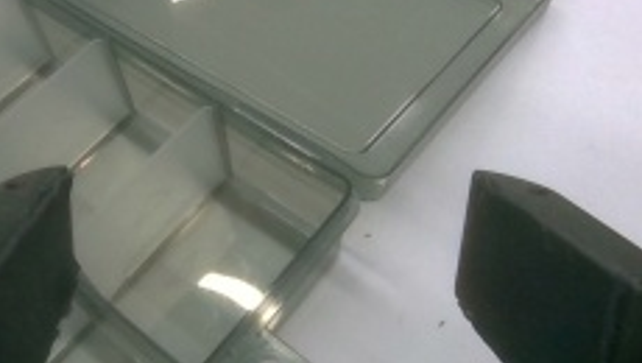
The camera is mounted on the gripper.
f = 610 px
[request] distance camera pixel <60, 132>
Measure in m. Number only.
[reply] 0.193
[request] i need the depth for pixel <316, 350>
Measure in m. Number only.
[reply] 0.183
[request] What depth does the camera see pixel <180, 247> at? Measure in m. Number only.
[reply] 0.197
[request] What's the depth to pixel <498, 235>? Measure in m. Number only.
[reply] 0.095
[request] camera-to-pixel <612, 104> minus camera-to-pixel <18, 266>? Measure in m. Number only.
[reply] 0.161
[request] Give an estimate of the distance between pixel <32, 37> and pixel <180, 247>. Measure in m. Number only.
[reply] 0.104
